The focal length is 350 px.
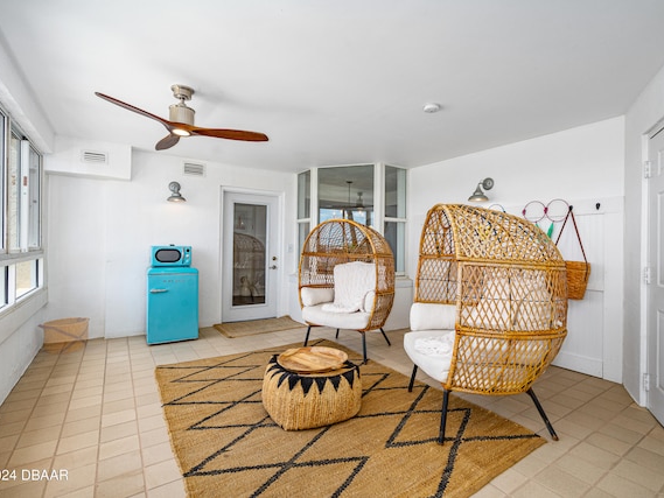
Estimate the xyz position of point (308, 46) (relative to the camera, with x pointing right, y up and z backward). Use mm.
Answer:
(-137, 1227, -2106)

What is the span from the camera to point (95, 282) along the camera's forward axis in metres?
4.42

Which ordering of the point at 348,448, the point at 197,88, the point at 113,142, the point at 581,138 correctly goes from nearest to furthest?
the point at 348,448, the point at 197,88, the point at 581,138, the point at 113,142

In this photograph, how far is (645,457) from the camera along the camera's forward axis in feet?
6.14

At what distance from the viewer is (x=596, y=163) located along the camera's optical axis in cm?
311

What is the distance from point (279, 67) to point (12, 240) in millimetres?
2794

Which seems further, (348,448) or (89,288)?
(89,288)

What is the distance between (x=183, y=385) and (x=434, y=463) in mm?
2078

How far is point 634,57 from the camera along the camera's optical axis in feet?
6.86

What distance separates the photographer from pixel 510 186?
3830 millimetres

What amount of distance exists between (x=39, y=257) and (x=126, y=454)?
111 inches

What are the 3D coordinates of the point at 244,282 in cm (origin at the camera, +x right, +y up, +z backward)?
(-134, -52, -541)

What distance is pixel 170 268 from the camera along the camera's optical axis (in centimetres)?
435

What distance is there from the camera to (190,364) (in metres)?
3.45

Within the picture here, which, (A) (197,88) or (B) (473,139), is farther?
(B) (473,139)

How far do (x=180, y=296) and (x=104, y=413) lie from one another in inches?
74.4

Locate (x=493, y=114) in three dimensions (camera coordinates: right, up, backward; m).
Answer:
(1.45, 1.21, -3.05)

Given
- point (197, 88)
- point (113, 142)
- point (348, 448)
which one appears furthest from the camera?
point (113, 142)

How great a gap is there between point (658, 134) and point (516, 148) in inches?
59.1

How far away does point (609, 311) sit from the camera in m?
3.00

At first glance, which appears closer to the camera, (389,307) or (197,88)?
(197,88)

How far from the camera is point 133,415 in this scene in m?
2.44

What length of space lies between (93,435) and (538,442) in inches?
106
